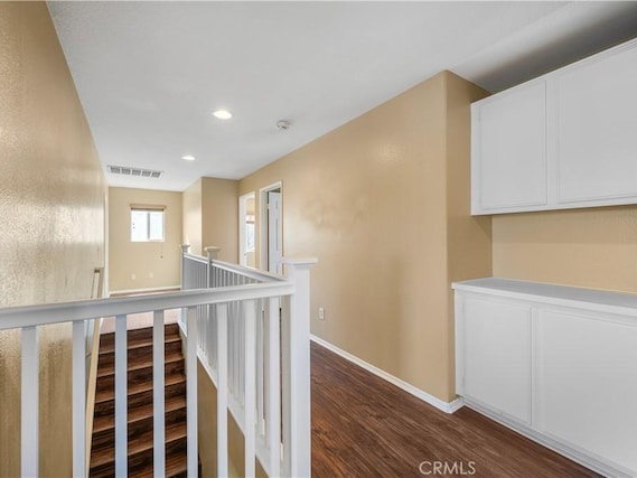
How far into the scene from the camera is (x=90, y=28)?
1.63 m

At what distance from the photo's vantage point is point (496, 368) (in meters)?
1.95

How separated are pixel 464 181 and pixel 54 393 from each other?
294 centimetres

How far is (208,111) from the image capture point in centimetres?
271

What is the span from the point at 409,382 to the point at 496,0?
2565 millimetres

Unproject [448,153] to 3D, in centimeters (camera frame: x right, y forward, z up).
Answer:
(96, 213, 63)

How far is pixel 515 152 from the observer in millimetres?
2060

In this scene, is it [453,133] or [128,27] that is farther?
[453,133]

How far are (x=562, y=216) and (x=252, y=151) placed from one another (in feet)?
11.4

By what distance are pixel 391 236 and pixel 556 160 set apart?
1223 millimetres

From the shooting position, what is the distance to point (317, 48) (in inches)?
72.5

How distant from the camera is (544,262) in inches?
85.0

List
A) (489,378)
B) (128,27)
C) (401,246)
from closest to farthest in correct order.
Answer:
(128,27) → (489,378) → (401,246)

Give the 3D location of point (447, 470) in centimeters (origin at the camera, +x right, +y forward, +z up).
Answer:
(70, 158, -127)

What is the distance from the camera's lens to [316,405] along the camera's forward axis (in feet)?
7.14

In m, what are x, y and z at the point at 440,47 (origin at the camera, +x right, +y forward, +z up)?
(0.79, 1.86, 1.24)

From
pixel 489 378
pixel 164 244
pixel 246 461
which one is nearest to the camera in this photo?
pixel 246 461

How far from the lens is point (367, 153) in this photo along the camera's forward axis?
279 cm

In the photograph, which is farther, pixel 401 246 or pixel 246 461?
pixel 401 246

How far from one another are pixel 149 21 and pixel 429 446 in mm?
2957

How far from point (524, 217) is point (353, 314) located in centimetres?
171

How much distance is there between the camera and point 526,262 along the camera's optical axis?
7.38 feet
